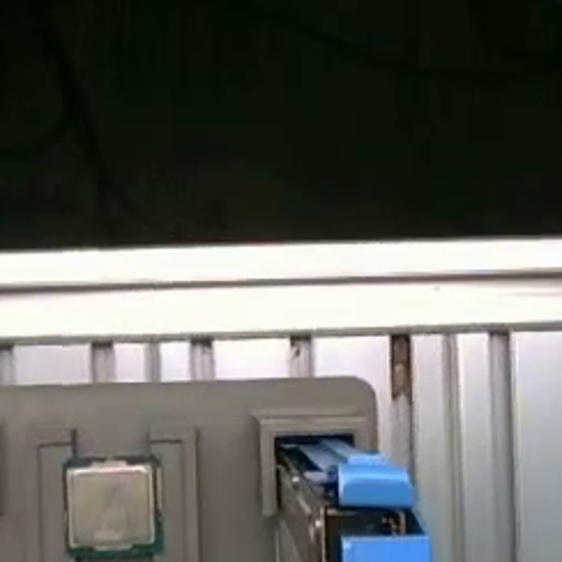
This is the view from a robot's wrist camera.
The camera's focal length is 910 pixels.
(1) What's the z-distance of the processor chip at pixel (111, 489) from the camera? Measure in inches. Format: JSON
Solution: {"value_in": 13.5}
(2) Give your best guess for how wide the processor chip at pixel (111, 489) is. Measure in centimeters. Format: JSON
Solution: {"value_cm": 3.4}
